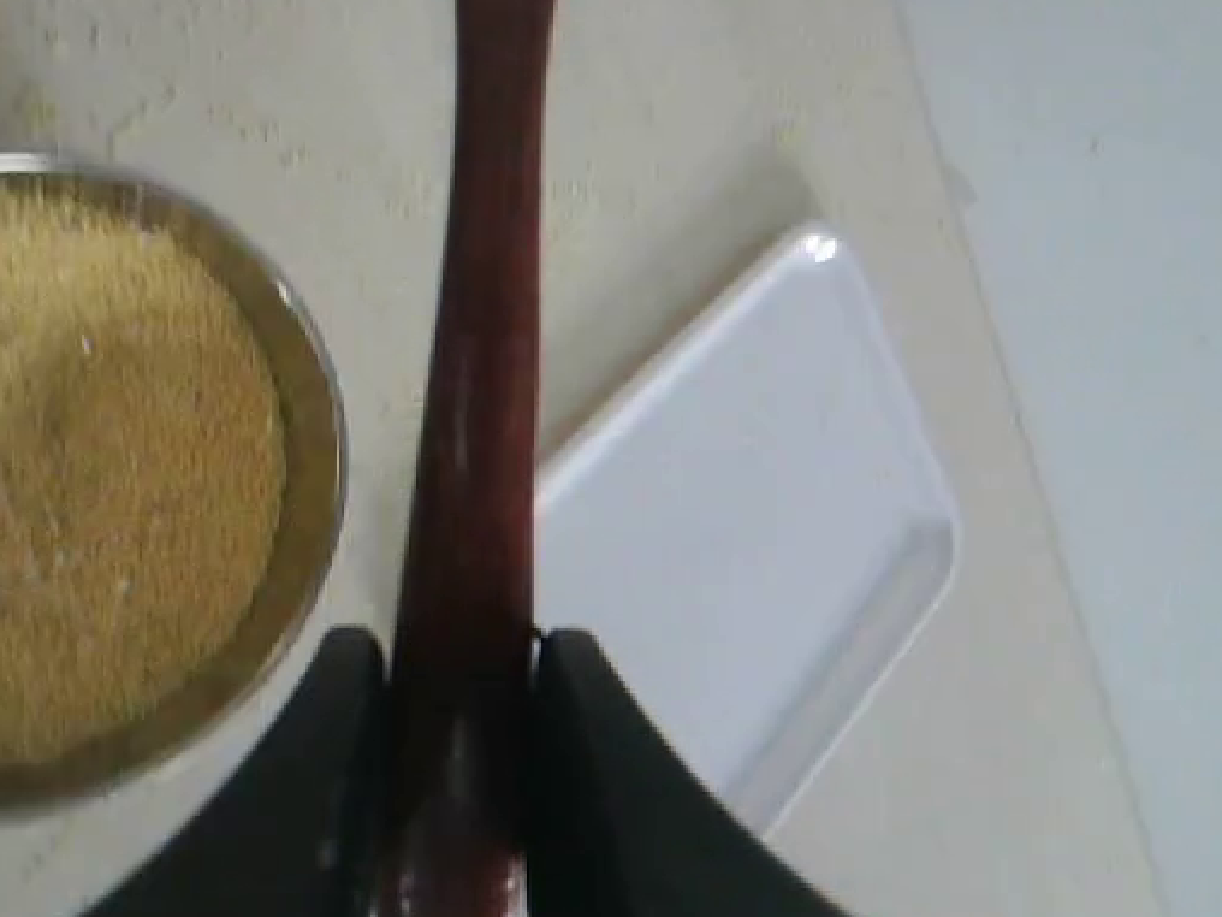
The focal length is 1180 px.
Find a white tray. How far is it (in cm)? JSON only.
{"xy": [749, 523], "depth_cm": 46.8}
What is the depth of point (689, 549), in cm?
44.8
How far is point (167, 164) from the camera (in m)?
0.318
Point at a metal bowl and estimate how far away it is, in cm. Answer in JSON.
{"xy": [92, 768], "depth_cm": 25.2}
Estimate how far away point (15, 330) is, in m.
0.262
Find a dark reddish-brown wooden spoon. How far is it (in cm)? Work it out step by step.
Pixel: (465, 588)
Edge pixels: (423, 421), (534, 428)
Size in the image = √((534 - 423)² + (428 - 421)²) = 111 px
Physical size ≈ 1.1 cm
Depth = focal length × physical size / size in the image = 1180 × 1.1 / 111 = 11.7 cm
